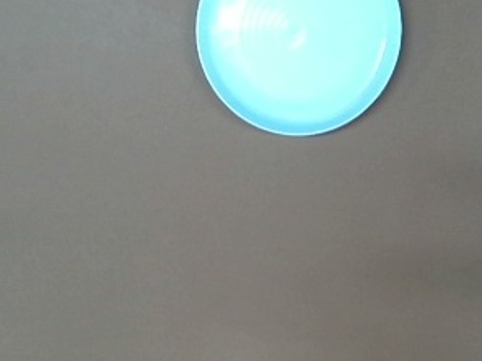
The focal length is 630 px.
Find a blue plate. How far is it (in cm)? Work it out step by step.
Location: (298, 21)
Opposite edges: (196, 30), (401, 30)
Apparent size = 401 − 196 = 205 px
Real size ≈ 18.6 cm
Distance = focal length × real size ÷ apparent size = 630 × 18.6 ÷ 205 = 57.2 cm
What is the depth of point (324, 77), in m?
0.586
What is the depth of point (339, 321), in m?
0.640
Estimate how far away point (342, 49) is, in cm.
58.0
